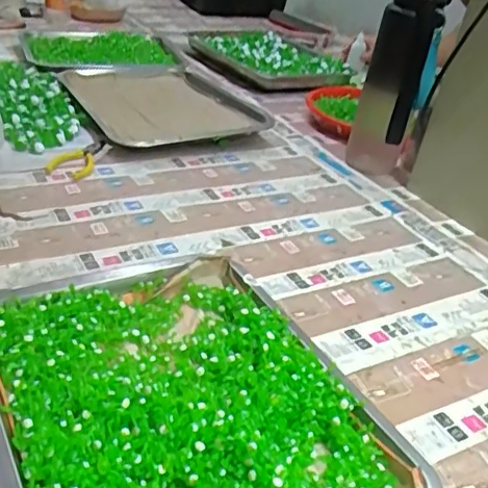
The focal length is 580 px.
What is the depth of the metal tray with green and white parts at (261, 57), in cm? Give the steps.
Endpoints: (189, 36), (352, 74)
True size ≈ 40.2 cm
Apparent size = sqrt((352 - 189)^2 + (74 - 36)^2) = 167 px
Distance from the camera = focal length * true size / apparent size = 580 * 40.2 / 167 = 139.6 cm
